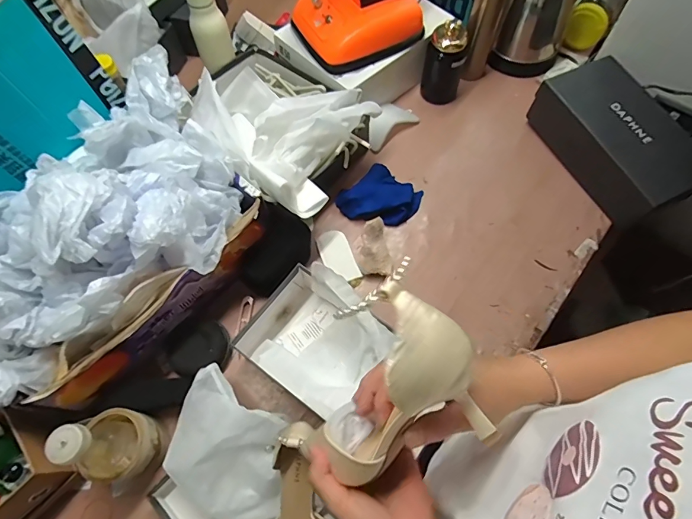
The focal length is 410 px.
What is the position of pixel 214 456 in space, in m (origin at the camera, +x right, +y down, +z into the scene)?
(-0.173, 0.259, 0.545)

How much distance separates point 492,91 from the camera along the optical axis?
0.884 meters

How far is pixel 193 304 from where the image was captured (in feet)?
2.093

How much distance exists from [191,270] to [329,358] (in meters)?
0.250

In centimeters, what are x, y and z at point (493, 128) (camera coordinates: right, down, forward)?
(30.5, -27.0, 84.7)

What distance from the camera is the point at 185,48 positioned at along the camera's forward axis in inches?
35.82

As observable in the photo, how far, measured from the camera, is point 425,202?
0.772m

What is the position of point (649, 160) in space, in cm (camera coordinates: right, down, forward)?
(50.6, -16.6, 68.3)

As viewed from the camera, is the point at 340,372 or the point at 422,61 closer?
the point at 340,372

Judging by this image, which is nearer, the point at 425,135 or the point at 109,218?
the point at 109,218

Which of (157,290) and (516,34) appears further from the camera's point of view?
(516,34)

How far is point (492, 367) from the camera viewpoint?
0.353 metres

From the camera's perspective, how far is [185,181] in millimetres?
559

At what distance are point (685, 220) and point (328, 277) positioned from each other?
0.800m

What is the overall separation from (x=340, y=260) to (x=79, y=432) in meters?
0.436

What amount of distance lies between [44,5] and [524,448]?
2.379 ft

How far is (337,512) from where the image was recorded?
345mm

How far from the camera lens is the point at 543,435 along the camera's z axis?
32.1cm

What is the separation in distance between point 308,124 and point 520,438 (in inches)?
19.76

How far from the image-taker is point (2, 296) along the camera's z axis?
1.599ft

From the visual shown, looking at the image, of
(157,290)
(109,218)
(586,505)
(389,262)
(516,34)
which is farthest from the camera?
(516,34)

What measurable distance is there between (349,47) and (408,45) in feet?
0.402

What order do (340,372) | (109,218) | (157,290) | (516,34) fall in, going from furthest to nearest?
(516,34), (340,372), (157,290), (109,218)
